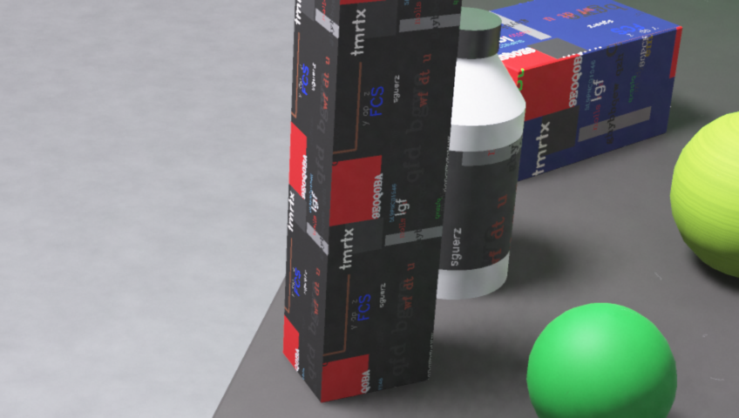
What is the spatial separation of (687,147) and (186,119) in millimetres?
2012

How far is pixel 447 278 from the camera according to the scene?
26.44 inches

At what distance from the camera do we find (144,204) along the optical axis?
7.702 ft

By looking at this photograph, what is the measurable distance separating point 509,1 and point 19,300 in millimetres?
1188

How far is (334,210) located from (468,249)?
0.12 meters

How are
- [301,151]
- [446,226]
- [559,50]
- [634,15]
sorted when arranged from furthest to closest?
[634,15] > [559,50] > [446,226] > [301,151]

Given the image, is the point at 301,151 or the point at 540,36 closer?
the point at 301,151

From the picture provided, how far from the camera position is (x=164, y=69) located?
2.87 meters

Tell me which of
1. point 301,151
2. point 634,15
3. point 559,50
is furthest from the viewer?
point 634,15

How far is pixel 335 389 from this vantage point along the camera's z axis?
0.60 metres

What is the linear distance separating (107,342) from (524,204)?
1294 mm

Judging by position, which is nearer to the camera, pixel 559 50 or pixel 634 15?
pixel 559 50

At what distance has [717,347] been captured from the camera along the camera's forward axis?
65.2 cm

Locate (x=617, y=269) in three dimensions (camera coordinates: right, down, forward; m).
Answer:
(0.118, 0.029, 0.711)

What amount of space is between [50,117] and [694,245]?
6.795 ft

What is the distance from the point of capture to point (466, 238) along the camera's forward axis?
2.176 ft

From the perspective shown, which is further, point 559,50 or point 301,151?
point 559,50

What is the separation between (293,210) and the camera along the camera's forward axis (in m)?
0.59

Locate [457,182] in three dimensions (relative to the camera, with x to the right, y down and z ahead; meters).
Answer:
(0.038, -0.012, 0.650)

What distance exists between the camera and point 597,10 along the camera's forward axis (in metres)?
0.85

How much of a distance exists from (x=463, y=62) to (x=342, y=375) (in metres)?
0.15

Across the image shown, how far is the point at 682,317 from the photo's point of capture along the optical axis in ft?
2.21

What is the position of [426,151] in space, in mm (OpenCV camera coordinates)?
(22, -22, 565)
